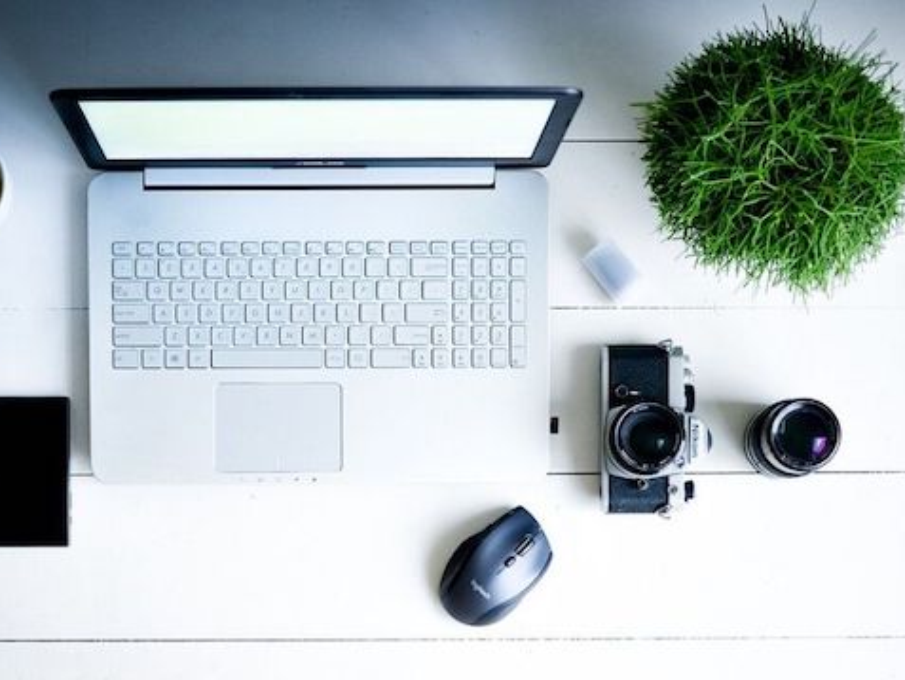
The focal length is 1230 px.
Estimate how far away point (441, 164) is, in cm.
100.6
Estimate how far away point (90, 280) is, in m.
1.031
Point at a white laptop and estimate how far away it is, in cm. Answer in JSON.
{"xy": [317, 282], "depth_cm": 103.3}
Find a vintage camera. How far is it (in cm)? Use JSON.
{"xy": [647, 428], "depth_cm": 101.7}
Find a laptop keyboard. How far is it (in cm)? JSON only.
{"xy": [319, 304], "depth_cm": 103.4}
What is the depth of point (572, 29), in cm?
105.6
